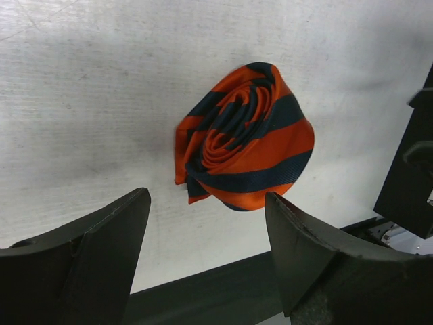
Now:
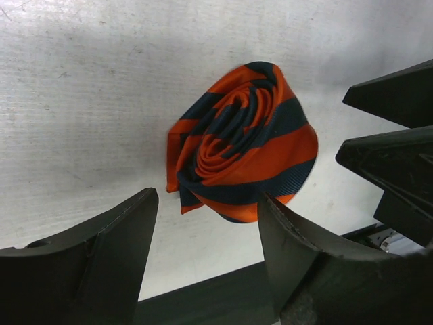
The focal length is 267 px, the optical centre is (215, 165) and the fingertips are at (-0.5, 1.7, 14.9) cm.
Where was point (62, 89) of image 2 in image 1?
[82, 90]
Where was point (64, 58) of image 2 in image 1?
[84, 63]
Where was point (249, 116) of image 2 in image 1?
[250, 112]
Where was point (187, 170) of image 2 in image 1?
[193, 162]
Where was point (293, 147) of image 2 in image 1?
[290, 140]
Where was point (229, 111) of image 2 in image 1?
[231, 108]
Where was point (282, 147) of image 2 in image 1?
[280, 140]
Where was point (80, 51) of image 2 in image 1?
[97, 56]
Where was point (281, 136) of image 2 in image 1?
[279, 129]
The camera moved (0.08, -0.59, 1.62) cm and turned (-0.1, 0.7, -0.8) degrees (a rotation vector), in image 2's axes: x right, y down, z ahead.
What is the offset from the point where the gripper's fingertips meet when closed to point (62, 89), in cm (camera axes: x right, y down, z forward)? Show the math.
Same point in image 1: (82, 90)
Lens distortion: small
Without the rotation = (82, 90) rotated by (0.1, -0.7, 0.8) degrees = (79, 87)
Shift in x = 79 - 62 = 17 px
Pixels from centre = 79 - 215 = -136 px
Depth = (focal length * move right - pixels from centre * move ahead) / shift = (267 * 0.08 - (-136) * 1.62) / 17 = (21.36 - (-220.32)) / 17 = 241.68 / 17 = 14.2 cm
Right of the camera = (x - centre x) * depth / focal length = (62 - 215) * 14.2 / 267 = -8.1 cm
Down from the camera = (y - centre y) * depth / focal length = (89 - 165) * 14.2 / 267 = -4.0 cm
Offset = (right, down, depth) - fingertips = (-8.1, -4.0, 14.2) - (-0.5, 1.7, 14.9) = (-7.6, -5.7, -0.7) cm
Between the fingers? no
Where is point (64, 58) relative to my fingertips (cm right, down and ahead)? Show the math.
Same point in image 1: (84, 63)
Lens distortion: small
Without the rotation = (84, 63) rotated by (0.1, -0.7, 0.8) degrees = (81, 60)
Shift in x = 81 - 64 = 17 px
Pixels from centre = 81 - 215 = -134 px
Depth = (focal length * move right - pixels from centre * move ahead) / shift = (267 * 0.08 - (-134) * 1.62) / 17 = (21.36 - (-217.08)) / 17 = 238.44 / 17 = 14.0 cm
Right of the camera = (x - centre x) * depth / focal length = (64 - 215) * 14.0 / 267 = -7.9 cm
Down from the camera = (y - centre y) * depth / focal length = (58 - 165) * 14.0 / 267 = -5.6 cm
Offset = (right, down, depth) - fingertips = (-7.9, -5.6, 14.0) - (-0.5, 1.7, 14.9) = (-7.4, -7.3, -0.9) cm
Between the fingers? no
